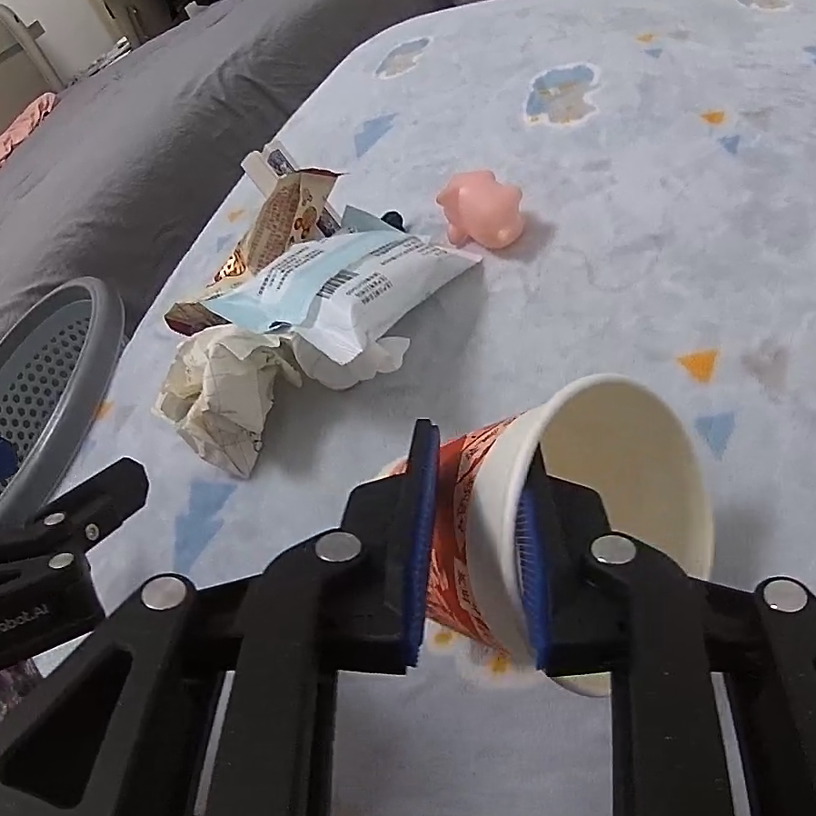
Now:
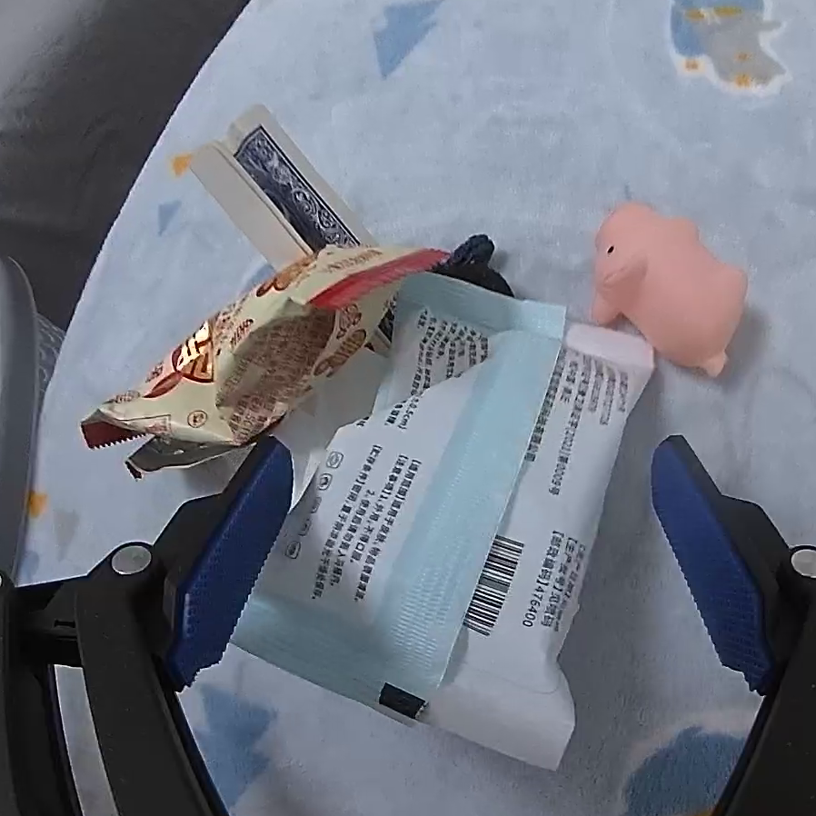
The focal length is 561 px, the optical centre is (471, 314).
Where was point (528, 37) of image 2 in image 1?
[442, 124]
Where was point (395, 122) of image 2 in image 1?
[361, 177]
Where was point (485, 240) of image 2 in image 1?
[396, 214]
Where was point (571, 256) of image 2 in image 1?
[445, 218]
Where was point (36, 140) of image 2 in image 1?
[118, 232]
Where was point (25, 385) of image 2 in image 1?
[111, 341]
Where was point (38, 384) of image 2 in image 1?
[120, 344]
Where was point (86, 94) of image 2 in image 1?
[158, 205]
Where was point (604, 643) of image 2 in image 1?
[444, 398]
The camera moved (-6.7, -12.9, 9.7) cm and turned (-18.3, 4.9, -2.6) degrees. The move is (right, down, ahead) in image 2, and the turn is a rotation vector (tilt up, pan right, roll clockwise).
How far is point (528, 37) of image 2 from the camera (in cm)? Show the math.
Match in image 1: (442, 124)
Lens distortion: too large to triangulate
Estimated depth: about 22.0 cm
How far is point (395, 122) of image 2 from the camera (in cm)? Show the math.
Match in image 1: (361, 177)
Lens distortion: too large to triangulate
Estimated depth: about 21.5 cm
